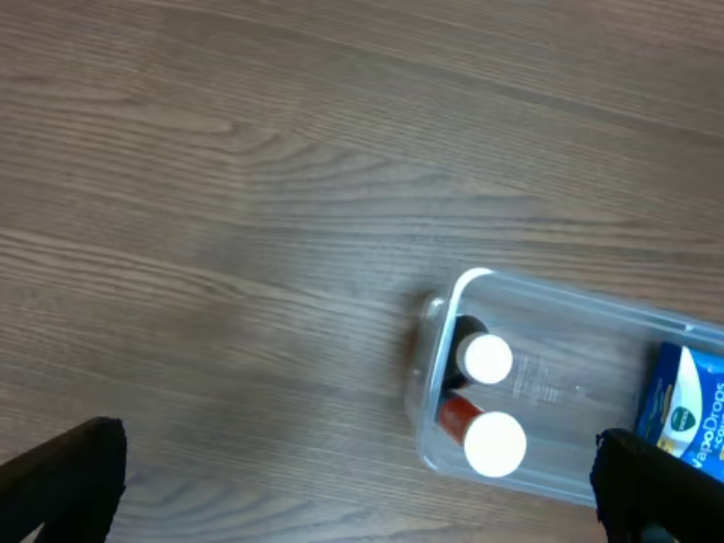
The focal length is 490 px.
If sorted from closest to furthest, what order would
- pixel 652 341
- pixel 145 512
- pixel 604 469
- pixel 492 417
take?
pixel 604 469 < pixel 492 417 < pixel 145 512 < pixel 652 341

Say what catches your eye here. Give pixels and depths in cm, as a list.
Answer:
- container (582, 340): 42.3 cm

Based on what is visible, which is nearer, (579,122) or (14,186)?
(14,186)

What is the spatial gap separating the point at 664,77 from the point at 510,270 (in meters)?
0.240

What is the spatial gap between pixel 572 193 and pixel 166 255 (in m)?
0.347

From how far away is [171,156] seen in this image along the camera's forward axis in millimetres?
388

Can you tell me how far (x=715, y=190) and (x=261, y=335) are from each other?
0.431 meters

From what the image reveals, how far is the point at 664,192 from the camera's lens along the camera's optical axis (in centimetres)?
44.5

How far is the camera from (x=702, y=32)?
46.3cm

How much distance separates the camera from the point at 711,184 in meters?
0.452

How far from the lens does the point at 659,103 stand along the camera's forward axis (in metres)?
0.451

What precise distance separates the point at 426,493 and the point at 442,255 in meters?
0.195

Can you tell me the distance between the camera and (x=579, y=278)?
1.403 ft

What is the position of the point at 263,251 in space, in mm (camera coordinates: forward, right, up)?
(392, -79, 16)

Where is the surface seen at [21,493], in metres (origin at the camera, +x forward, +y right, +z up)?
(0.067, -0.047, -0.031)

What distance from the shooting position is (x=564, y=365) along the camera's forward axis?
1.375ft

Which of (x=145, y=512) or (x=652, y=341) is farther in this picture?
(x=652, y=341)

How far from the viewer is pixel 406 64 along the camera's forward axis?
0.421 metres
